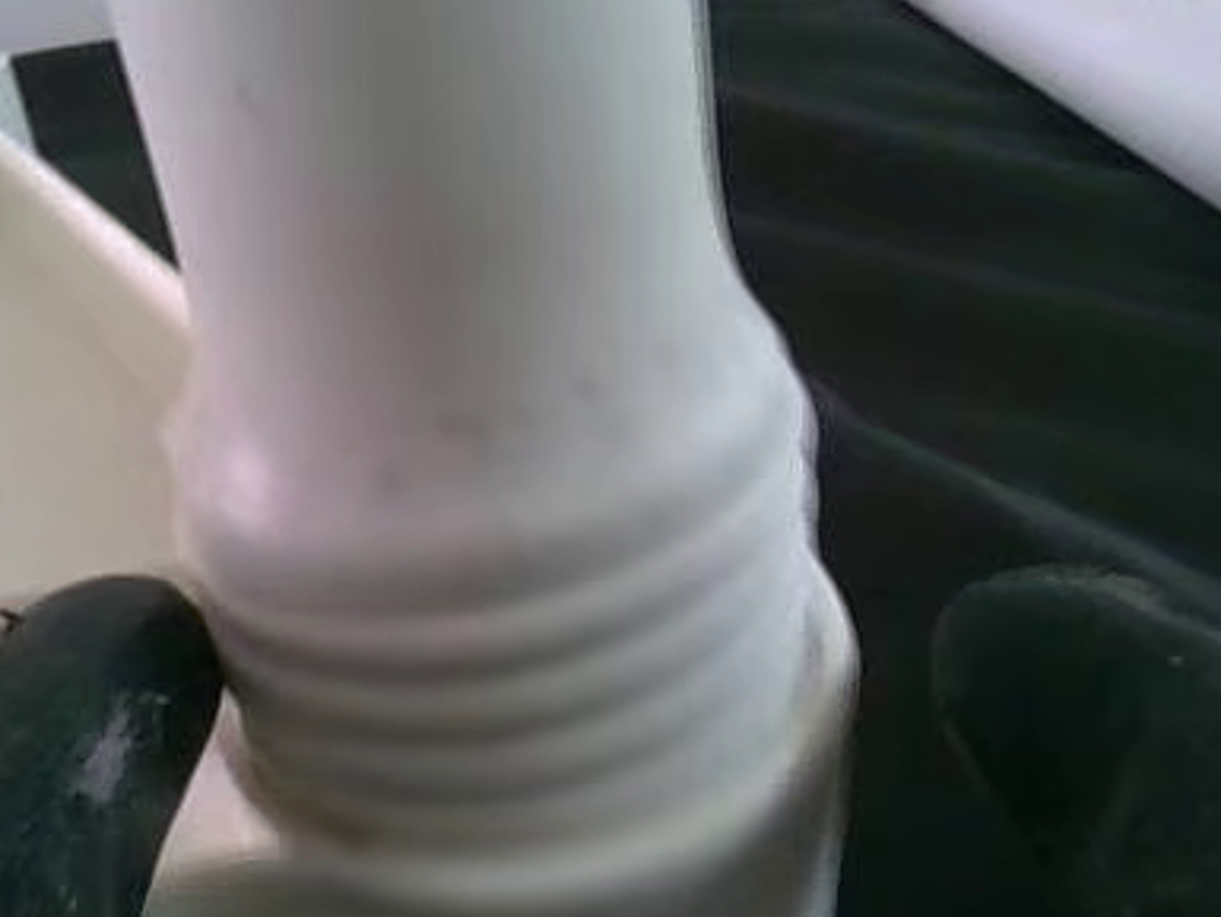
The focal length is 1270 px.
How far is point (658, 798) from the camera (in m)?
0.085
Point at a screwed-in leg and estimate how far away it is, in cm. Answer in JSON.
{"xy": [423, 245], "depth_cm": 7.0}
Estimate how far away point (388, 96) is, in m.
0.069
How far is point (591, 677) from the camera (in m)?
0.079
